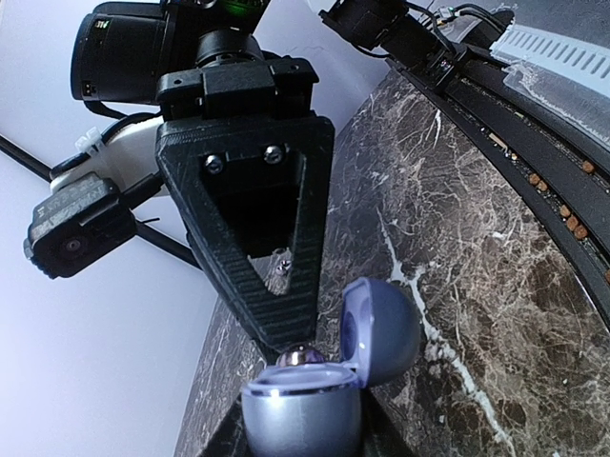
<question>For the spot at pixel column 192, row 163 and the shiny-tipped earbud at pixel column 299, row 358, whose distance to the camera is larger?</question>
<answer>the spot at pixel column 192, row 163</answer>
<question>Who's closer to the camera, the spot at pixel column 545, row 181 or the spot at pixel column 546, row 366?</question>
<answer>the spot at pixel column 546, row 366</answer>
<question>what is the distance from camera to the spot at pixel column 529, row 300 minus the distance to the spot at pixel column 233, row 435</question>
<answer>6.9 centimeters</answer>
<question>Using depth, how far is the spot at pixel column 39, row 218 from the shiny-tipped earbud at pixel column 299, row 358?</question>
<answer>12.1 centimeters</answer>
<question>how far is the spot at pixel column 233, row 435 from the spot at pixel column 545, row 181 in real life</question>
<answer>20.7 centimeters</answer>
